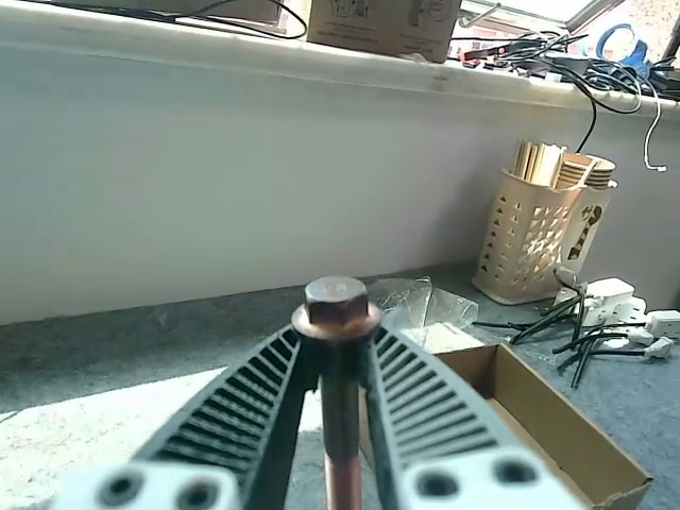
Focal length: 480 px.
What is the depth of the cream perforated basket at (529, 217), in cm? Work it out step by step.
Real span ≈ 15.4 cm
Edges: (510, 304), (539, 186)
Span in pixels = √((539 − 510)² + (304 − 186)²) = 122 px
Distance from the camera = focal length × real span ÷ span in pixels = 480 × 15.4 ÷ 122 = 60.6 cm
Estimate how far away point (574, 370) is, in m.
0.502
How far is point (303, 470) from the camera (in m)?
0.335
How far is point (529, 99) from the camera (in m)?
0.606
